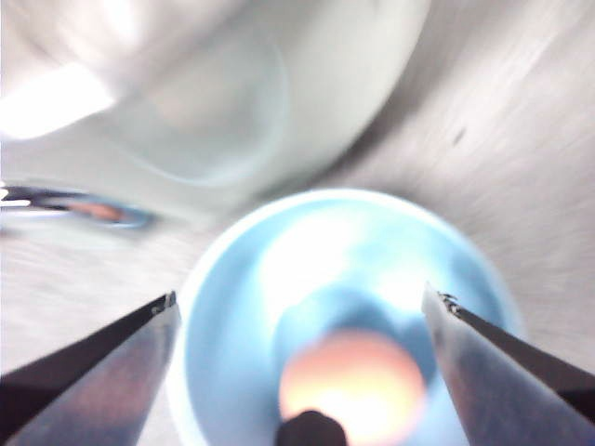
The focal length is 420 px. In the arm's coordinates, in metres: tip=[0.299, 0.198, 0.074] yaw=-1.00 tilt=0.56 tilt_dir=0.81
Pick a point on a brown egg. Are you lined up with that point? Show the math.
Brown egg: at (354, 376)
Spot straight below the gripper: (320, 300)
Offset right in the image: about 0.015 m
Offset up in the image: about -0.026 m
Image right, in the arm's axes = (cos(yaw), sin(yaw)) = (cos(-1.00), sin(-1.00)) = (0.540, -0.841)
Image up, in the arm's axes = (-sin(yaw), cos(yaw)) = (0.841, 0.540)
Move = offset right * image right + offset up * image up = 0.015 * (0.540, -0.841) + (-0.026) * (0.841, 0.540) = (-0.014, -0.027) m
Target = tip + move = (0.299, 0.198) + (-0.014, -0.027) = (0.285, 0.171) m
Length of the move = sqrt((-0.014)^2 + (-0.027)^2) = 0.030 m
Lined up (within 0.02 m)? 0.030 >= 0.02, so no
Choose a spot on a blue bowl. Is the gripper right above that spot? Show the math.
Blue bowl: at (319, 262)
Spot straight below the gripper: (320, 300)
Offset right in the image: about 0.000 m
Offset up in the image: about 0.017 m
Image right, in the arm's axes = (cos(yaw), sin(yaw)) = (cos(-1.00), sin(-1.00)) = (0.540, -0.841)
Image up, in the arm's axes = (-sin(yaw), cos(yaw)) = (0.841, 0.540)
Move = offset right * image right + offset up * image up = 0.000 * (0.540, -0.841) + 0.017 * (0.841, 0.540) = (0.014, 0.009) m
Target = tip + move = (0.299, 0.198) + (0.014, 0.009) = (0.313, 0.207) m
Length of the move = sqrt(0.014^2 + 0.009^2) = 0.017 m
Lined up (within 0.02 m)? 0.017 < 0.02, so yes
